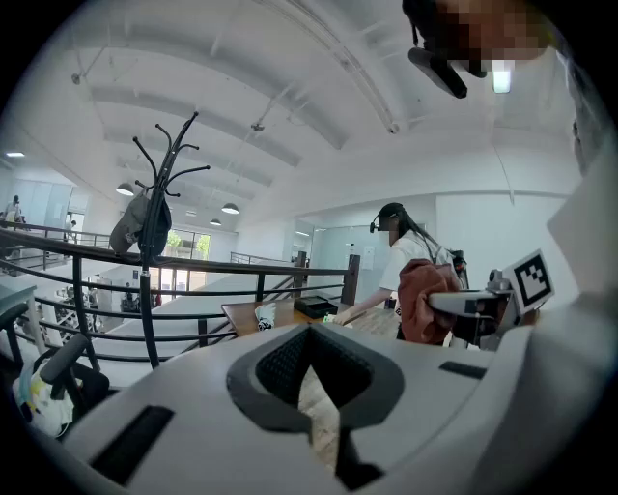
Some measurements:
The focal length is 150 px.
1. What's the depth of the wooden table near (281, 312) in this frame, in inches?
38.4 in or so.
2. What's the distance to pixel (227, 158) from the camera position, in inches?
Roughly 136.7 in.
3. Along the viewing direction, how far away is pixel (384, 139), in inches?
About 84.9 in.
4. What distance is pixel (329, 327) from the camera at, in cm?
10.0 cm or so.
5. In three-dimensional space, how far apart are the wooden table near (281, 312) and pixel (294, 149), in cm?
The distance is about 383.0 cm.
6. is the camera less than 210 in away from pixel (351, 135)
Yes
